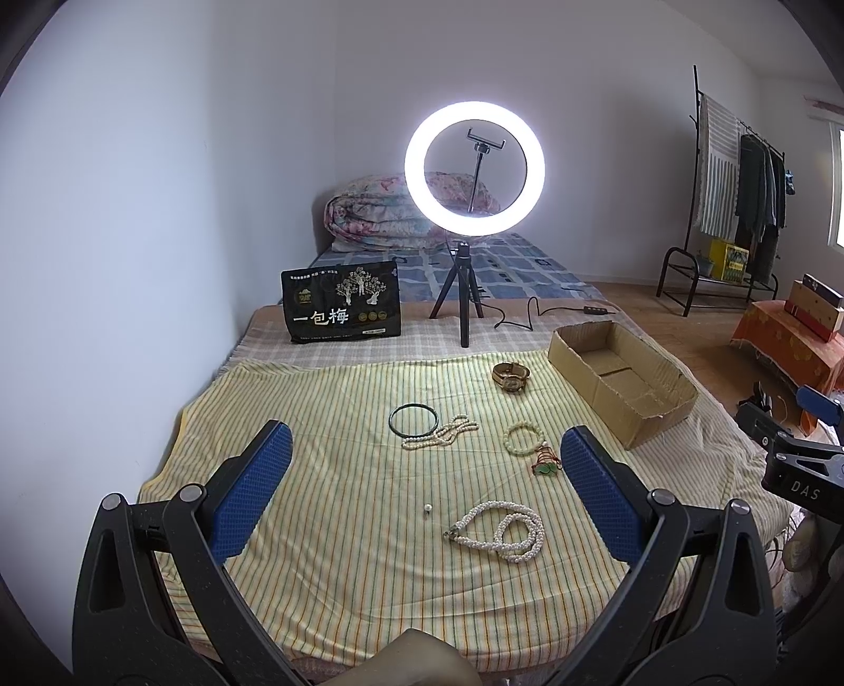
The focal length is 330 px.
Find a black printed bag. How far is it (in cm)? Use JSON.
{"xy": [341, 301], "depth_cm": 62.4}
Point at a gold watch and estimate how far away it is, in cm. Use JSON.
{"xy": [510, 378], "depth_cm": 50.2}
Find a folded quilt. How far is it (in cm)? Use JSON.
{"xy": [380, 211], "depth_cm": 125.4}
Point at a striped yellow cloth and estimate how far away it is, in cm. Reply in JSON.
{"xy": [327, 528], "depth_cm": 29.2}
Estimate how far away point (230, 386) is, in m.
0.49
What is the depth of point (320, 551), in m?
0.27
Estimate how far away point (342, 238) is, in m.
1.28
